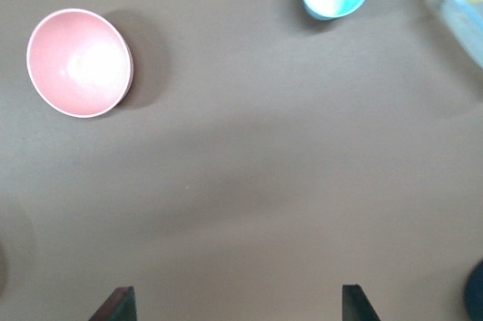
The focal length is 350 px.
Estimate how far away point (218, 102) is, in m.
0.507
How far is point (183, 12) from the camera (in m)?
0.482
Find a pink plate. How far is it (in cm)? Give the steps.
Location: (78, 56)
Opposite edges: (43, 97), (114, 27)
Size in the image = √((114 - 43)² + (97 - 27)²) = 100 px
True size ≈ 13.8 cm
Depth = focal length · true size / size in the image = 350 · 13.8 / 100 = 48.3 cm
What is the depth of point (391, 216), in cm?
53.2
